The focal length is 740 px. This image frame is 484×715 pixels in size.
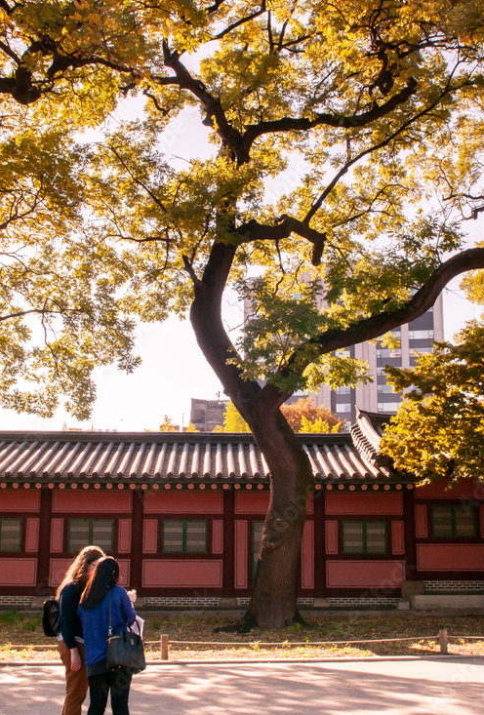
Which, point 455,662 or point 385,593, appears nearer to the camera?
point 455,662

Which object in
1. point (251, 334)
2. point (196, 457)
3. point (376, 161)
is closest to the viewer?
point (251, 334)

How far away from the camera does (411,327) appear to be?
213 ft

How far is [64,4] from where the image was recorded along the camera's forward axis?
9.96 meters

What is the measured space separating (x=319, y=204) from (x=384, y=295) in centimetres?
203

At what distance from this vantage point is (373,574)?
16.5m

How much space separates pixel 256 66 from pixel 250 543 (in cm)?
998

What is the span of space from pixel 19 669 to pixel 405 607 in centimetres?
926

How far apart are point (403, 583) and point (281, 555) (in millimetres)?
4645

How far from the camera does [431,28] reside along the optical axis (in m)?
12.1

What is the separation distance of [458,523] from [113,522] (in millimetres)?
7743

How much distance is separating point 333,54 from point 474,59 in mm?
2567

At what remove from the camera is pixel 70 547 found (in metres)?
16.6

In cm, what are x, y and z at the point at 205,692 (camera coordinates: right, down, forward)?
(-39, 354, 798)

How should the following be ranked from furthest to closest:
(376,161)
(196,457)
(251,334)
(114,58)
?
(196,457) → (376,161) → (251,334) → (114,58)

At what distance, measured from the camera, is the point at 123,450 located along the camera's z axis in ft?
58.5

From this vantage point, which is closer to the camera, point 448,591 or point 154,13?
point 154,13

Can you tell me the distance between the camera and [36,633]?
1396cm

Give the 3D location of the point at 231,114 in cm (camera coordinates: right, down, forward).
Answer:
(-19, -453, 1356)

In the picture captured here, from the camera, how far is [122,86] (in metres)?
12.4

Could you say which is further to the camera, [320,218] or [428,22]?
[320,218]

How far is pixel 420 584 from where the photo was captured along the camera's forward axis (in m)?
16.4

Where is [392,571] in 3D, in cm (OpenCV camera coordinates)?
(333, 472, 1656)
